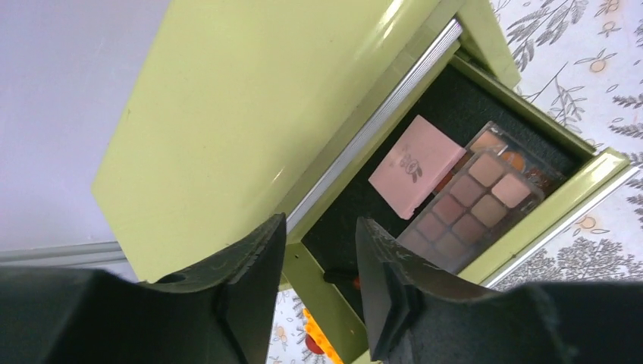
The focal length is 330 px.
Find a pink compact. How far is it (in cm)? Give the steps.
Pixel: (425, 153)
Endpoints: (387, 203), (441, 133)
Size in the image = sqrt((441 - 387)^2 + (203 - 133)^2) = 88 px
Real size ≈ 7.2 cm
Depth = focal length * real size / size in the image = 330 * 7.2 / 88 = 27.0 cm
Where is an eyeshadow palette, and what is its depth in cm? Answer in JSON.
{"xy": [487, 197], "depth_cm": 23.3}
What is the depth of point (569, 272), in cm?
23.3
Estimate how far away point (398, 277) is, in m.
0.08
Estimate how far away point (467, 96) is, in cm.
26.2
